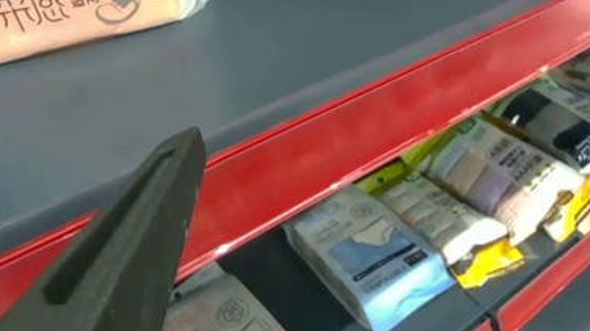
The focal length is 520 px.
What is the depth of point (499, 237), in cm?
67.5
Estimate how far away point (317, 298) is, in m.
0.644
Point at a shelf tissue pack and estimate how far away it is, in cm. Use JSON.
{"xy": [375, 262], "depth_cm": 62.9}
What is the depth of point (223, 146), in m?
0.219
